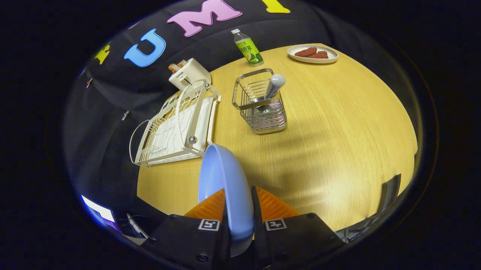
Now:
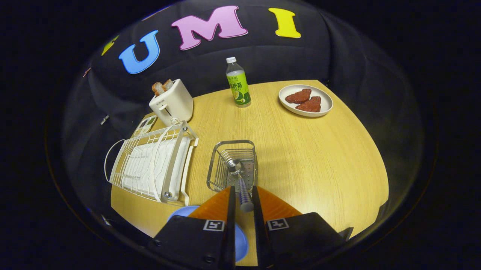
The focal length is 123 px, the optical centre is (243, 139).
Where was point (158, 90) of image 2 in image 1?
[174, 68]
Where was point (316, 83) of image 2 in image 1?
[319, 44]
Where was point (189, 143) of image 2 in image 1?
[212, 100]
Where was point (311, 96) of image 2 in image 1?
[317, 51]
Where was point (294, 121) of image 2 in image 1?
[308, 68]
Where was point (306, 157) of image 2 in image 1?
[327, 91]
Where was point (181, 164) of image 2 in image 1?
[206, 120]
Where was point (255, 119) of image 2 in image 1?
hidden
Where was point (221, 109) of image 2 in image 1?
[237, 72]
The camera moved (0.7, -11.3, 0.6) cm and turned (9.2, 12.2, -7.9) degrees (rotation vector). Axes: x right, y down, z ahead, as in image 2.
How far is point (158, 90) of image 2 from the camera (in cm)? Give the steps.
In image 1: (174, 68)
Lens distortion: too large to triangulate
Estimated depth ≈ 36.1 cm
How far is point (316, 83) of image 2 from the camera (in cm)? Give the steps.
In image 1: (319, 44)
Lens distortion: too large to triangulate
Estimated depth ≈ 48.0 cm
